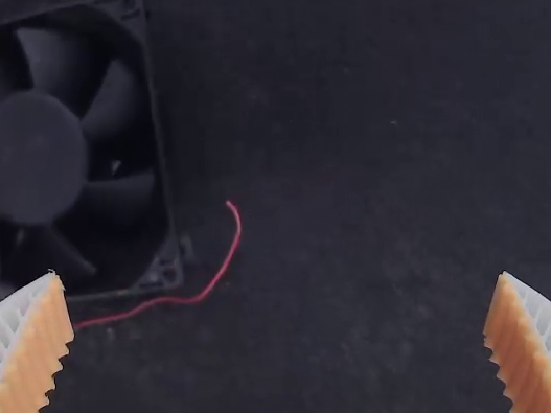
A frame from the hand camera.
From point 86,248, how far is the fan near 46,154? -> 3.4 cm
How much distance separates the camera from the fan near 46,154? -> 17.3 cm
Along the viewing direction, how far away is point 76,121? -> 17.2 cm
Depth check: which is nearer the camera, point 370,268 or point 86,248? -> point 86,248
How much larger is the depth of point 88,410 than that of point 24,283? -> 3.5 cm
